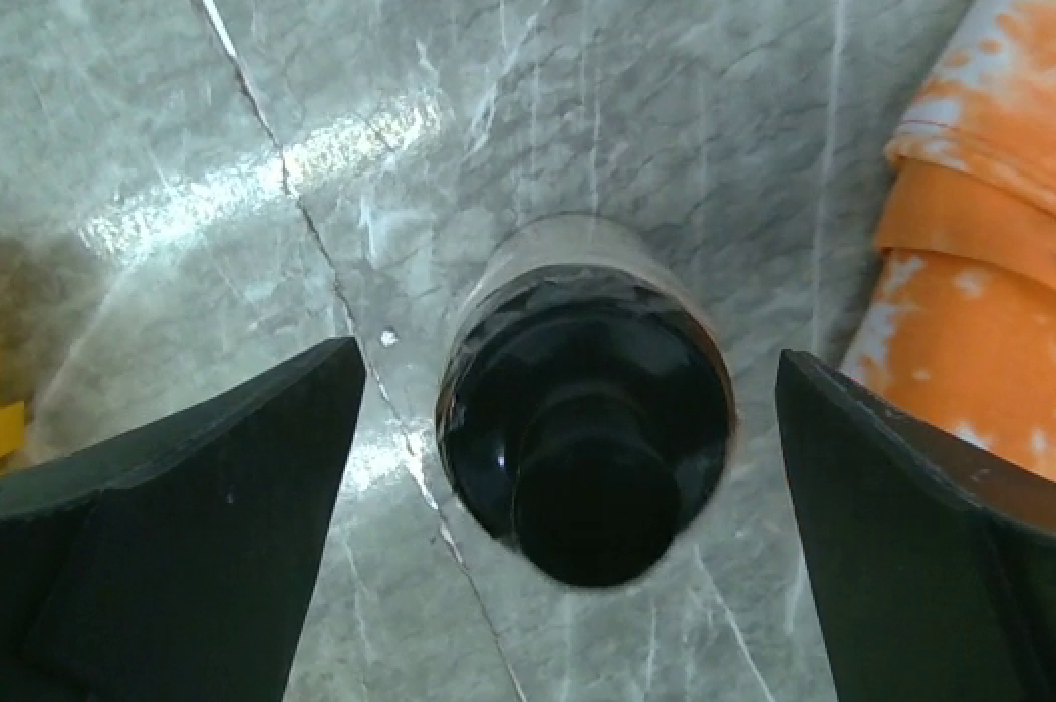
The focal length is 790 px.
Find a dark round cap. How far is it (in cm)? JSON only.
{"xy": [595, 494], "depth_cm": 11.1}
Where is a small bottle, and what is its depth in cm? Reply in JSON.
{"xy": [587, 410], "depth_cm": 12.1}
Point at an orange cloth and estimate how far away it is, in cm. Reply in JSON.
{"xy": [1054, 319], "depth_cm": 21.4}
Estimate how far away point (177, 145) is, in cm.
24.0
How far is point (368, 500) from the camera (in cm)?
26.2
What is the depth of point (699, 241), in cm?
25.4
